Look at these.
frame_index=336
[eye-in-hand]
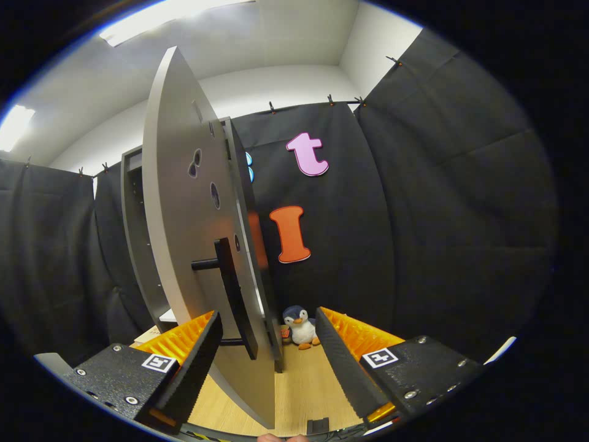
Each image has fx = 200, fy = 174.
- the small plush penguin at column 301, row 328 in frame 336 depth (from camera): 25.5 in
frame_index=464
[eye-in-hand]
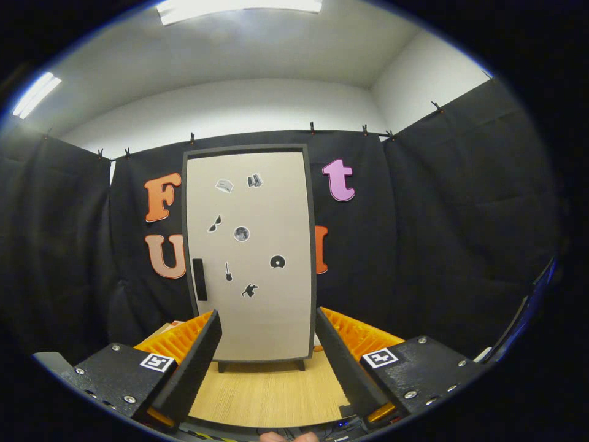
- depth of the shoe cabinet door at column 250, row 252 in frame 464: 20.3 in
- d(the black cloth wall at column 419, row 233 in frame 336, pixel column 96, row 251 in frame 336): 74.1 in
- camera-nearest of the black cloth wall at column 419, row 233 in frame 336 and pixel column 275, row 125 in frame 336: the black cloth wall at column 419, row 233 in frame 336
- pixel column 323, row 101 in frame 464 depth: 56.8 in
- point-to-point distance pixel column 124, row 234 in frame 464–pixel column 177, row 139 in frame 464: 34.6 in
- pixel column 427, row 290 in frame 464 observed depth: 35.1 in
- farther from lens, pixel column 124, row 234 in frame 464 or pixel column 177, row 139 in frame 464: pixel column 177, row 139 in frame 464
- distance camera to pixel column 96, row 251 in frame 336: 31.8 in
